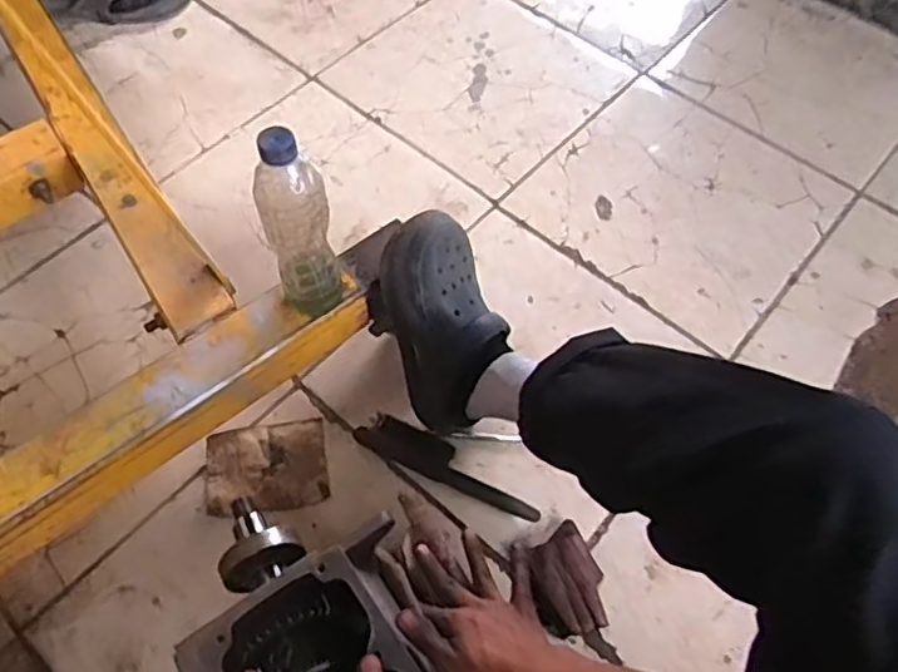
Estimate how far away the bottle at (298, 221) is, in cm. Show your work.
Edges: (272, 125), (320, 316)
Physical size parallel to the image plane ≈ 19.0 cm
Apparent size = √((320 - 272)² + (316 - 125)²) = 197 px
Focal length ≈ 730 px
Distance = focal length × physical size / apparent size = 730 × 19.0 / 197 = 70.4 cm
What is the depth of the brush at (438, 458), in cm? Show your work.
Edges: (359, 426), (541, 515)
Physical size parallel to the image plane ≈ 24.1 cm
Apparent size = √((541 - 359)² + (515 - 426)²) = 203 px
Distance = focal length × physical size / apparent size = 730 × 24.1 / 203 = 86.7 cm
